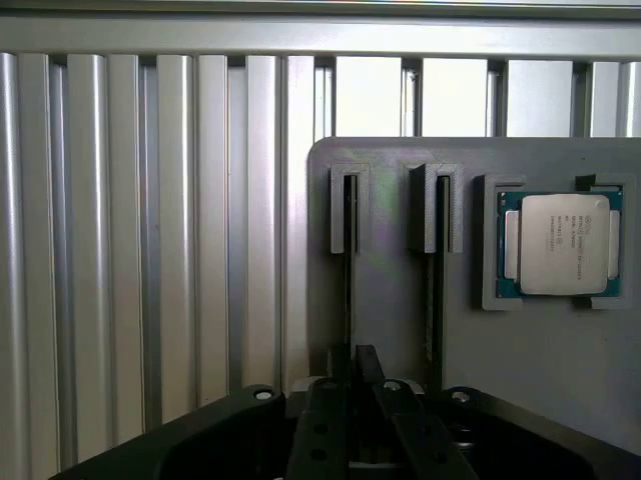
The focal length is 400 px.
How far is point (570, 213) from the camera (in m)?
0.16
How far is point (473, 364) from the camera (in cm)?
17.8
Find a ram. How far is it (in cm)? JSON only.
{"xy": [348, 250], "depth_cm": 16.1}
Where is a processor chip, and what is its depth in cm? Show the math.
Pixel: (559, 244)
Endpoints: (564, 295), (567, 194)
Apparent span = √((567 − 564)² + (295 − 194)²) = 101 px
True span ≈ 4.2 cm
Depth = focal length × true span ÷ apparent span = 400 × 4.2 ÷ 101 = 16.6 cm
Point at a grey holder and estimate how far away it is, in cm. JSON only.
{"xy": [390, 301], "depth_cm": 17.7}
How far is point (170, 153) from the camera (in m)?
0.18
